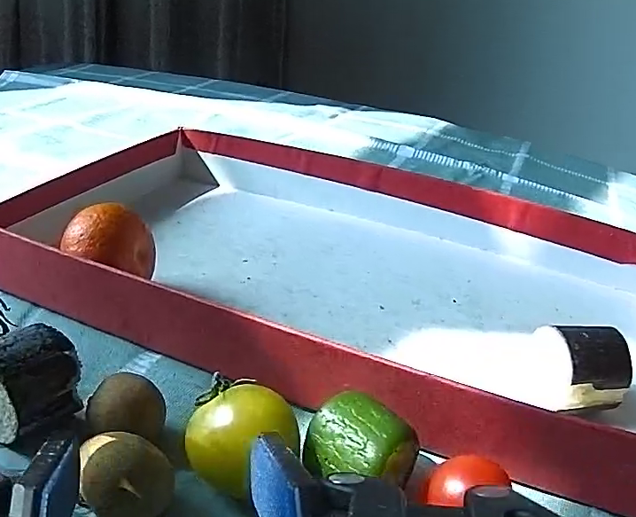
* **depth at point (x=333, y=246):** 14.2 inches
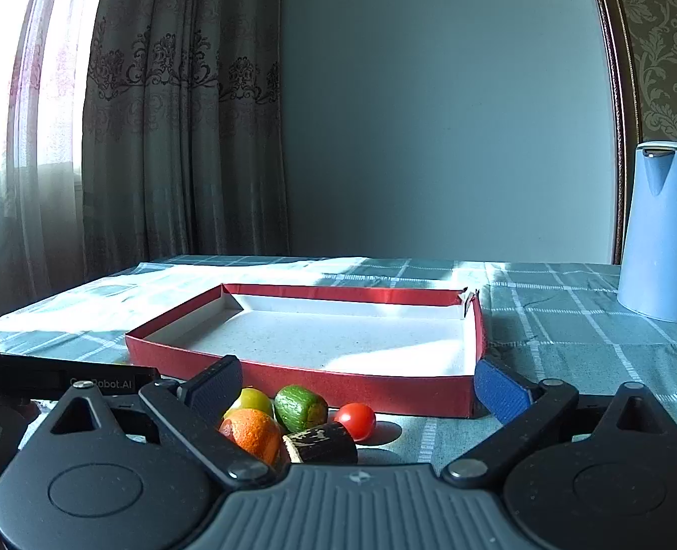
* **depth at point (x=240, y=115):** 51.4 inches
